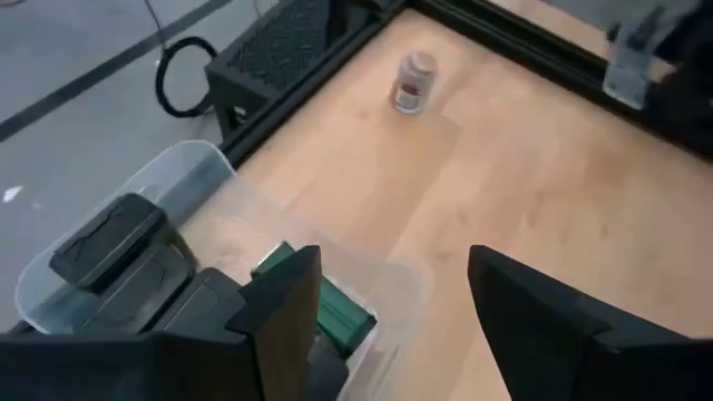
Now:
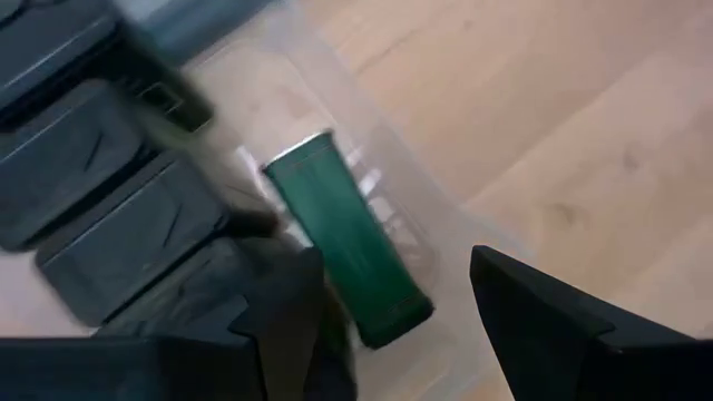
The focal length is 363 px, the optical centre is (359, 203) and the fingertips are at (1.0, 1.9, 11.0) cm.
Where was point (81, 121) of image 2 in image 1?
[152, 266]
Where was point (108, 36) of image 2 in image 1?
[159, 219]
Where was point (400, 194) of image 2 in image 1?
[338, 270]
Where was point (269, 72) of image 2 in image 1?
[229, 227]
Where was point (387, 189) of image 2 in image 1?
[329, 269]
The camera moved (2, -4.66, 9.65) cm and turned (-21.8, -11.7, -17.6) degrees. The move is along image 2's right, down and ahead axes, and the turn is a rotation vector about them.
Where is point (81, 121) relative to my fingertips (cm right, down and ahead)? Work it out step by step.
Match in image 1: (152, 266)
Lens distortion: small
Corrected for the turn = (152, 266) rotated by (21.8, 11.7, 17.6) degrees = (247, 77)
Disparity in x = 247 - 81 = 166 px
Pixels from centre = 247 - 359 = -112 px
Depth = (focal length · move right - pixels from centre · move ahead) / disparity = (363 · 2 - (-112) · 9.65) / 166 = (726 - (-1080.8)) / 166 = 1806.8 / 166 = 10.9 cm
Right of the camera ≈ -8.5 cm
Down from the camera ≈ -2.5 cm
Offset = (right, down, depth) - fingertips = (-8.5, -2.5, 10.9) - (1.0, 1.9, 11.0) = (-9.5, -4.4, -0.1) cm
Between the fingers? no
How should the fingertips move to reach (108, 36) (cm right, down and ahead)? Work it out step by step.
Match in image 1: (159, 219)
Lens distortion: small
Corrected for the turn = (159, 219) rotated by (21.8, 11.7, 17.6) degrees = (260, 31)
Disparity in x = 260 - 108 = 152 px
Pixels from centre = 260 - 359 = -99 px
Depth = (focal length · move right - pixels from centre · move ahead) / disparity = (363 · 2 - (-99) · 9.65) / 152 = (726 - (-955.35)) / 152 = 1681.35 / 152 = 11.1 cm
Right of the camera ≈ -7.8 cm
Down from the camera ≈ -5.2 cm
Offset = (right, down, depth) - fingertips = (-7.8, -5.2, 11.1) - (1.0, 1.9, 11.0) = (-8.8, -7.1, 0.1) cm
Between the fingers? no
